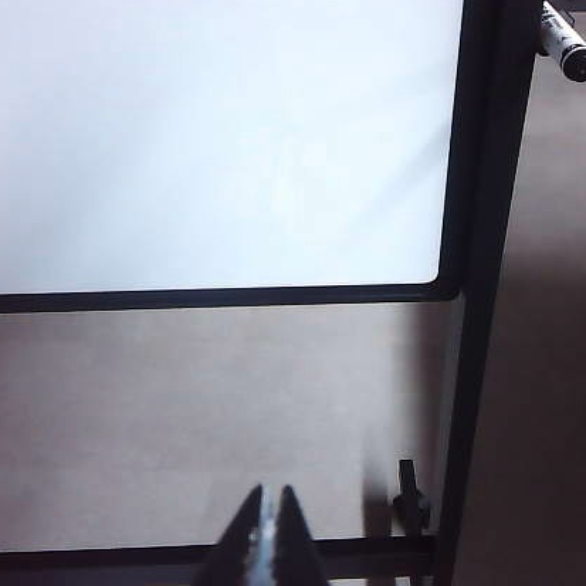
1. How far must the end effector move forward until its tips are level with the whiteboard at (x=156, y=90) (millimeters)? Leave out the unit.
287
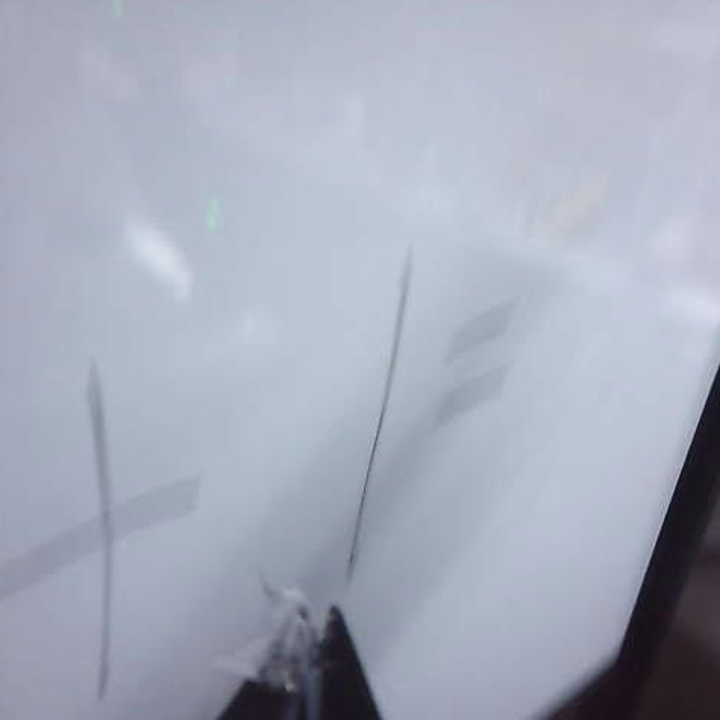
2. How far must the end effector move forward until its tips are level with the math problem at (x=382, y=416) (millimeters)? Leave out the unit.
145
